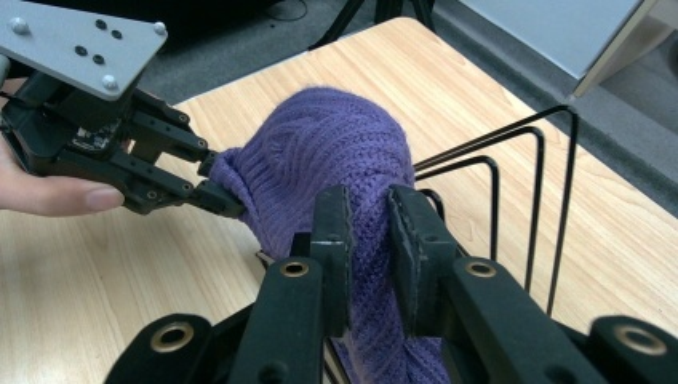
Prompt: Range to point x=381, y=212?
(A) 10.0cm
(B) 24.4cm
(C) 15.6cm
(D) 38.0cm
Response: A

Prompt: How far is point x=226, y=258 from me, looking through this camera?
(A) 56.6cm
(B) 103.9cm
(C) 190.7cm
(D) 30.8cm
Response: D

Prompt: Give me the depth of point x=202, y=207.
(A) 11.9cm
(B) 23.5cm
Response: B

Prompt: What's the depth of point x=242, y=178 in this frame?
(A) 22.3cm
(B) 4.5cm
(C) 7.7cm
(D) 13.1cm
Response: A

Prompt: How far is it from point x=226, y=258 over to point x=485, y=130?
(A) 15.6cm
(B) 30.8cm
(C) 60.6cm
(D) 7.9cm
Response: B

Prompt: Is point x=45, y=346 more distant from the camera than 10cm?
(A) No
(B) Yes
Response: B

